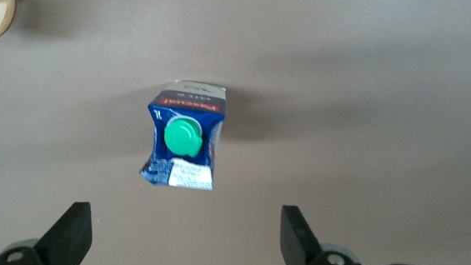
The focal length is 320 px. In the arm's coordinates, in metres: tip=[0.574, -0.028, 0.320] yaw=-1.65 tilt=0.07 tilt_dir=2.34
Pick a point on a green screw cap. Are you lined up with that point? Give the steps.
Green screw cap: pixel (182, 134)
Going straight down, the gripper lands at: (201, 150)
Offset right in the picture ≈ -0.015 m
Offset up in the picture ≈ 0.016 m
Picture right, in the arm's axes = (cos(yaw), sin(yaw)) = (cos(-1.65), sin(-1.65)) = (-0.079, -0.997)
Picture up, in the arm's axes = (-sin(yaw), cos(yaw)) = (0.997, -0.079)
Move = offset right × picture right + offset up × picture up = -0.015 × (-0.079, -0.997) + 0.016 × (0.997, -0.079) = (0.017, 0.014) m
New position = tip + move = (0.574, -0.028) + (0.017, 0.014) = (0.591, -0.014) m
Distance to move = √(0.017² + 0.014²) = 0.022 m
Lined up (within 0.02 m)? 0.022 ≥ 0.02, so no
